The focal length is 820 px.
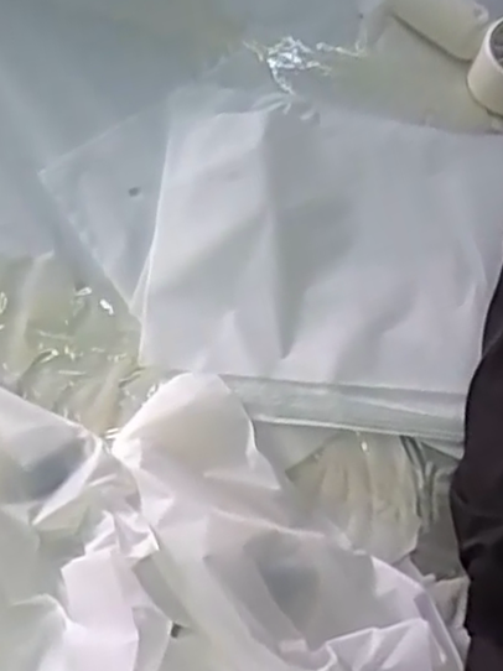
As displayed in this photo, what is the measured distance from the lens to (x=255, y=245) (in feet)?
1.377

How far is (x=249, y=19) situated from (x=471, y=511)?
294 millimetres

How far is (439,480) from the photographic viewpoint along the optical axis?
1.362 feet

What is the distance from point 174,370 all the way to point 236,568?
10.1 centimetres

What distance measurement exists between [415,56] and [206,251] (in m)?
0.174

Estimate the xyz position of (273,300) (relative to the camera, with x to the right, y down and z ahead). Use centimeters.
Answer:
(1.1, -1.9, 41.8)

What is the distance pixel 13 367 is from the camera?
0.409 metres

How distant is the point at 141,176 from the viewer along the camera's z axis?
1.419 ft

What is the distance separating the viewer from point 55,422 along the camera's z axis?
373mm

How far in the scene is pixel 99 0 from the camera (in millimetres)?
464

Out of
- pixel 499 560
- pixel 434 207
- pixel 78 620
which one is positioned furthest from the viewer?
pixel 434 207

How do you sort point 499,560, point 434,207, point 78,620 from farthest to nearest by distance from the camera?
1. point 434,207
2. point 499,560
3. point 78,620

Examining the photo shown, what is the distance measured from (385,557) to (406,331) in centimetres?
10.9

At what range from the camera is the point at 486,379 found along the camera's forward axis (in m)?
0.375

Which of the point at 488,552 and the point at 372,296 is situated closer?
the point at 488,552

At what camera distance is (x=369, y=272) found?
429 mm

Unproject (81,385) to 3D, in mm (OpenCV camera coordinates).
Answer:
(-85, 24, 409)

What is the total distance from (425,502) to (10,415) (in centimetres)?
20.2

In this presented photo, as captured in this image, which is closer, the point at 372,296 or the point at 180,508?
the point at 180,508

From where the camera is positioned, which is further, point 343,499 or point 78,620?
point 343,499

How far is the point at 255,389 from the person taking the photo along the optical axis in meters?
0.409

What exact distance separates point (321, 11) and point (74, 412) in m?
0.270

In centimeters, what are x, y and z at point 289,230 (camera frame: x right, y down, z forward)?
(1.9, -5.5, 42.2)
